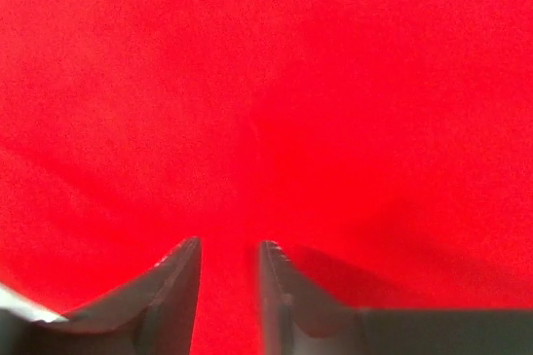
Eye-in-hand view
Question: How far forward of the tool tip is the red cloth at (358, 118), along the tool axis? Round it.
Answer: about 0.06 m

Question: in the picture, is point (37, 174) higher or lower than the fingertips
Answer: higher

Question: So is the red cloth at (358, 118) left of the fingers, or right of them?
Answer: right

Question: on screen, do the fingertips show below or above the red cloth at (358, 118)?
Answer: below

